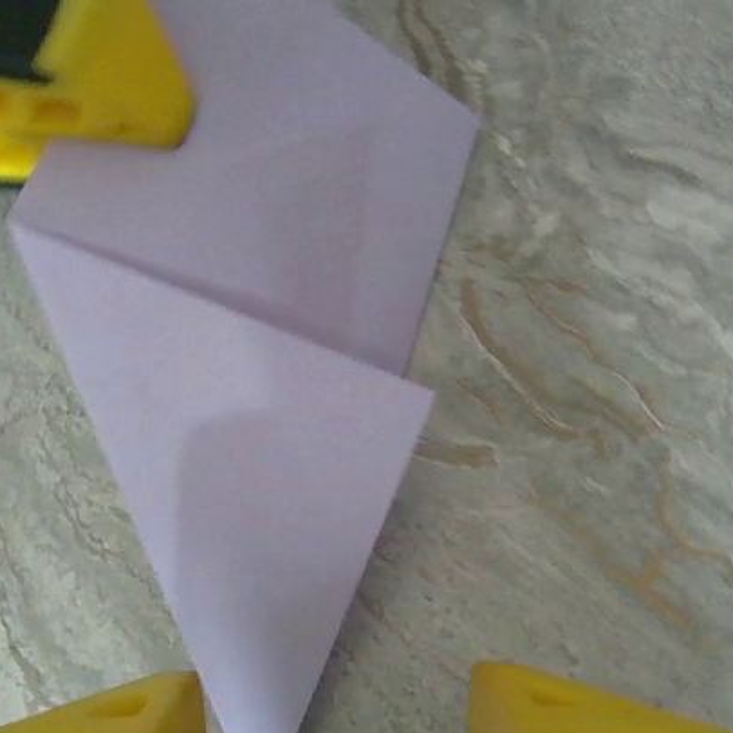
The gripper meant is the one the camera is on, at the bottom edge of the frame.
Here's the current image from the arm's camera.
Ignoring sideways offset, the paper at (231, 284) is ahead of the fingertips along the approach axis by ten centimetres.
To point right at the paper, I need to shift two centimetres to the left and three centimetres up.
